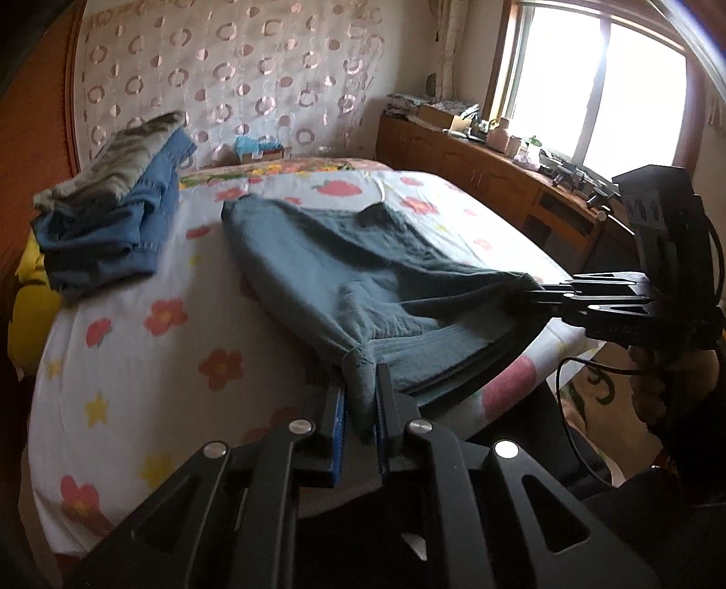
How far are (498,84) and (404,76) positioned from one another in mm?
812

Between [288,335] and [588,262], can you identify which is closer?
[288,335]

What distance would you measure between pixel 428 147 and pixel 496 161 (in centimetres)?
57.1

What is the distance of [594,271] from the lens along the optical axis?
65.1 cm

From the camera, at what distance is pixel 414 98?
1.698 meters

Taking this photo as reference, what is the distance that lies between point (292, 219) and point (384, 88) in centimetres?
220.9

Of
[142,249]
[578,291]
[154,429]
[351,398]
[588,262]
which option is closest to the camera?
[351,398]

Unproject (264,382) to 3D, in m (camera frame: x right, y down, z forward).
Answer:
(-0.064, 0.054, 0.173)

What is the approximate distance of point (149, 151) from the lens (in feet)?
0.714

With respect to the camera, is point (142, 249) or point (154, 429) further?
point (142, 249)

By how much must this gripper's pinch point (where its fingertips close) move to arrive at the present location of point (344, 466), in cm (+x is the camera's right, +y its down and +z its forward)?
(-0.9, 6.0, 1.0)

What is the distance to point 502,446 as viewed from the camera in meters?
0.064

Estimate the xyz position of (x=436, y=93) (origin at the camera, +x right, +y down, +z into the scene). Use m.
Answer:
(0.603, -1.656, 1.706)

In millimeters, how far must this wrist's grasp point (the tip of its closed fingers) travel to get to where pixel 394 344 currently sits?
28

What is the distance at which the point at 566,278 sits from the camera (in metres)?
0.345

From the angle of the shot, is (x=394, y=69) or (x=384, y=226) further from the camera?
(x=394, y=69)

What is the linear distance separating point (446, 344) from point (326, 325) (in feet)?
0.233

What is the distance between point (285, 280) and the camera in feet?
0.667

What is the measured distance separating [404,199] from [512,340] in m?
0.334

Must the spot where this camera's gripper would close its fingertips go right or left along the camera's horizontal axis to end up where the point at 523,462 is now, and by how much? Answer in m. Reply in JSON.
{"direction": "right", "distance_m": 0.044}

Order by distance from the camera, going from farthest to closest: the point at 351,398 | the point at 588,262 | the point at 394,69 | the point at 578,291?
the point at 394,69 > the point at 588,262 > the point at 578,291 > the point at 351,398

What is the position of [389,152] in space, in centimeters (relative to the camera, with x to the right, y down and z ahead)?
(23.3, -119.4, 201.0)

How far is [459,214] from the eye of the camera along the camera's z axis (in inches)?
16.84

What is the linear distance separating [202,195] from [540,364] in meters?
0.500

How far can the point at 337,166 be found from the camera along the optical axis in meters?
1.356

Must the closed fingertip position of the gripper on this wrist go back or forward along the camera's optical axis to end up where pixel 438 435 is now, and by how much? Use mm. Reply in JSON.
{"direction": "back", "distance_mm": 59}

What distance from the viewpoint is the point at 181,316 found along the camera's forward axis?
199 mm
